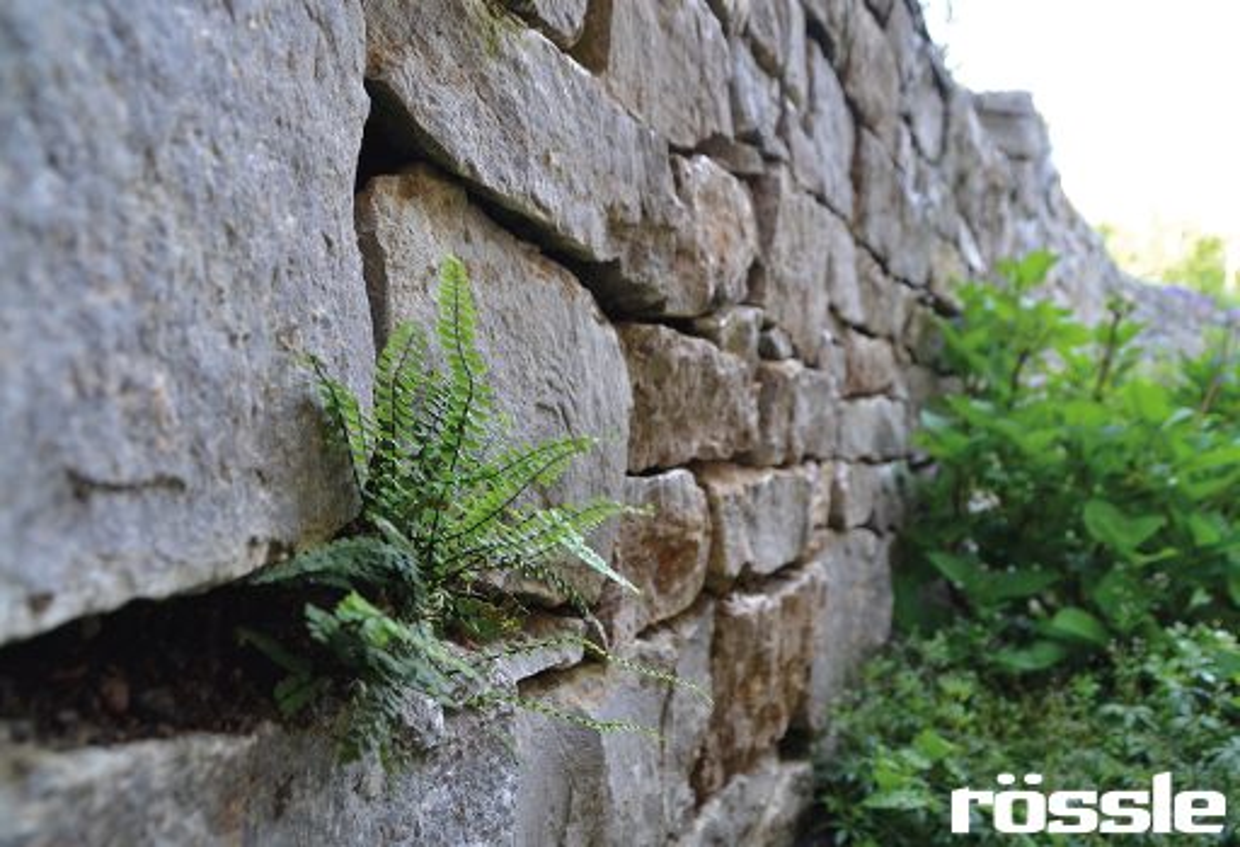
Query: Would you say the limestone block at (512, 323) is behind the green leaf at (1120, 526), depth-wise, from the camera's view? Return a boolean.
Result: false
Query: What's the camera's distance to the point at (78, 260)? Reply in plain English.
Result: In this image, the depth of the point at (78, 260) is roughly 54.5 cm.
Query: Give me the range from the camera to the small fern plant. Reply in plain English.
Result: The camera sees the small fern plant at a depth of 69.5 cm.
Query: What's the length of the vector from the small fern plant at (432, 538) to the limestone block at (512, 323)? Reply in plain English.
Result: From the small fern plant at (432, 538) to the limestone block at (512, 323) it is 17.1 cm.
